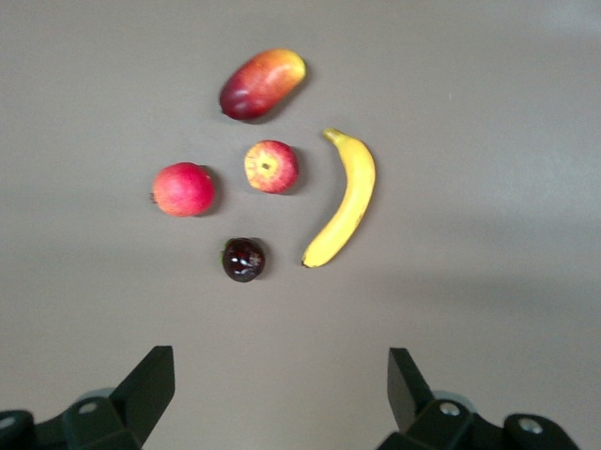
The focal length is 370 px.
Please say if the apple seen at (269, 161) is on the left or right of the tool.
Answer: left
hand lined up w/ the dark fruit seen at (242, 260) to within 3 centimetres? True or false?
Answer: false
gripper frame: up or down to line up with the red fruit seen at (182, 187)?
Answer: up
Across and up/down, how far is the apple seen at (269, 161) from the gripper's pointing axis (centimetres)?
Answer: left by 3.2 centimetres, then up by 12.0 centimetres
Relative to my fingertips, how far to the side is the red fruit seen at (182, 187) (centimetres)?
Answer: left by 14.6 centimetres
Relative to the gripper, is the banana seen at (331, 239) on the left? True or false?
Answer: false
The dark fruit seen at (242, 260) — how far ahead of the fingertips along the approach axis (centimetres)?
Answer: 32.3 centimetres
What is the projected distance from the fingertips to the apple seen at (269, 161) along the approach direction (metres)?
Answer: 0.302 metres
